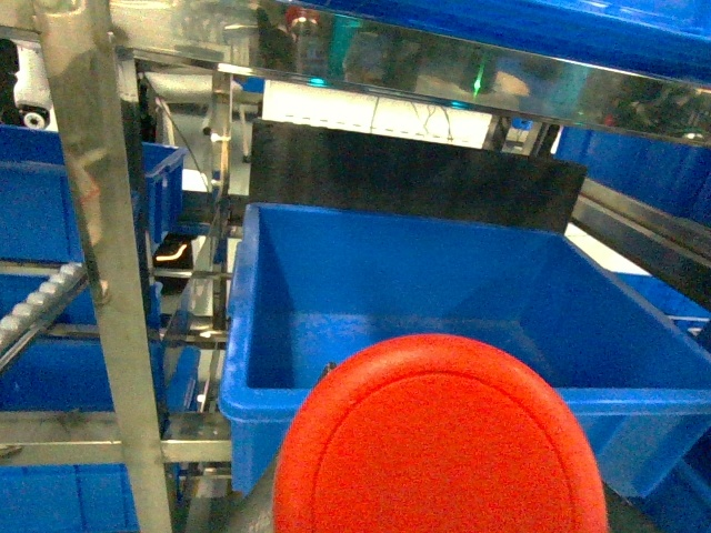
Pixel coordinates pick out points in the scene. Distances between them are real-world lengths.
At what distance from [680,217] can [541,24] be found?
65.2cm

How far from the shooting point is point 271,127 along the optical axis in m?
0.591

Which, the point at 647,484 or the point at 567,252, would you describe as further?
the point at 567,252

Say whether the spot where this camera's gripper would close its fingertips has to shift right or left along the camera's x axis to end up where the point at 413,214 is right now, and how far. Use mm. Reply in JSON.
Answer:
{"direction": "right", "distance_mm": 55}

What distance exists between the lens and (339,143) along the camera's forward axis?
569 millimetres

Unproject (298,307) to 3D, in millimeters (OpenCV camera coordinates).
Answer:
(-101, 46, 667)

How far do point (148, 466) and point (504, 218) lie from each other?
0.533 meters

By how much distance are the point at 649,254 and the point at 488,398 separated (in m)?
0.877

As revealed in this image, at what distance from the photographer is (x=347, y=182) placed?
22.75 inches

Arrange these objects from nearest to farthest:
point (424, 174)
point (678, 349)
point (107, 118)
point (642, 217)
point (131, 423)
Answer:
point (107, 118) < point (131, 423) < point (678, 349) < point (424, 174) < point (642, 217)

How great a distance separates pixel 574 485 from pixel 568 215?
675mm

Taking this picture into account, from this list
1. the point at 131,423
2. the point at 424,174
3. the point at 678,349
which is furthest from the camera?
the point at 424,174

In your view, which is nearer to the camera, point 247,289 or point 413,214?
point 247,289

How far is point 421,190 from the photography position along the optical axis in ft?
1.977

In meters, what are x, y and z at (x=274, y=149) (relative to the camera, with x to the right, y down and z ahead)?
(-0.120, -0.166, 0.594)

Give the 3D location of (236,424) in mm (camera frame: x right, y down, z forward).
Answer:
(-95, 108, 328)

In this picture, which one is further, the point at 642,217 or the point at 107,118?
the point at 642,217

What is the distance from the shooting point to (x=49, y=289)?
49.9 centimetres

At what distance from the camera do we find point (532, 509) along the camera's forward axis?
0.062m

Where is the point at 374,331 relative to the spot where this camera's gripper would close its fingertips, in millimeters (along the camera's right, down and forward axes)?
(2, 55, 534)

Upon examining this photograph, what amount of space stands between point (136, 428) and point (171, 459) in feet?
0.274

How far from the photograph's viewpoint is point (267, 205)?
1.936ft

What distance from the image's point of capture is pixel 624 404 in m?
0.379

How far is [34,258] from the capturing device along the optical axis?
72.6 cm

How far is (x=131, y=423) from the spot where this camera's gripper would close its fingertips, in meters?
0.360

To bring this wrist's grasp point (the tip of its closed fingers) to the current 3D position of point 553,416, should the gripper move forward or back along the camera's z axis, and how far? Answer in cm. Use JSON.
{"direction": "back", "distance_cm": 3.4}

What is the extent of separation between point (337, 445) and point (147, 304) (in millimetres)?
309
